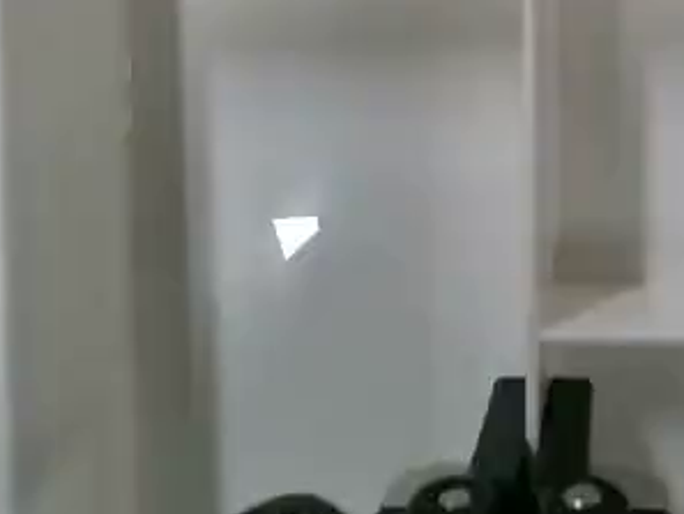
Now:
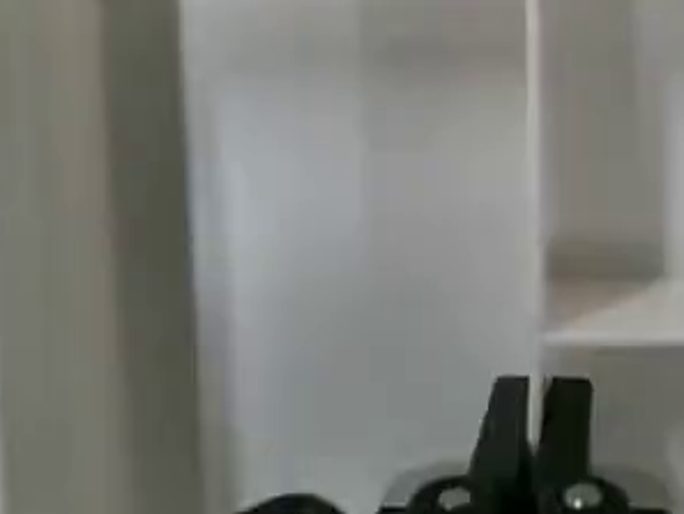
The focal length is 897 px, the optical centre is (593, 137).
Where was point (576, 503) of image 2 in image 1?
on the gripper
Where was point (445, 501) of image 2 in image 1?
on the gripper
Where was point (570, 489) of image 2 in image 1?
on the gripper
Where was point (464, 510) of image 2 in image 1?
on the gripper
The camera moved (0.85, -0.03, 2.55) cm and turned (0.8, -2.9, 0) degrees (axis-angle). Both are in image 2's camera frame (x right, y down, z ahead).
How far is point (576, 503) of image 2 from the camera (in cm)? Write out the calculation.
Match in image 1: it moves with the camera, so can't triangulate
Estimated depth ≈ 10.8 cm
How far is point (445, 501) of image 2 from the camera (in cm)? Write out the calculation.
Match in image 1: it moves with the camera, so can't triangulate
Estimated depth ≈ 10.8 cm
